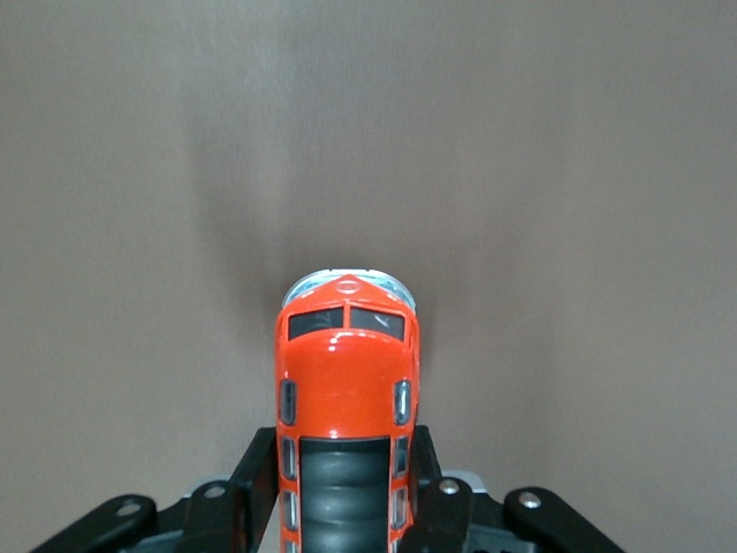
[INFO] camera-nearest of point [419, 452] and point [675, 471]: point [419, 452]
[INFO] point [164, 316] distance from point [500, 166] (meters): 0.138
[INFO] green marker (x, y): not in view
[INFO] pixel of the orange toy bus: [347, 396]
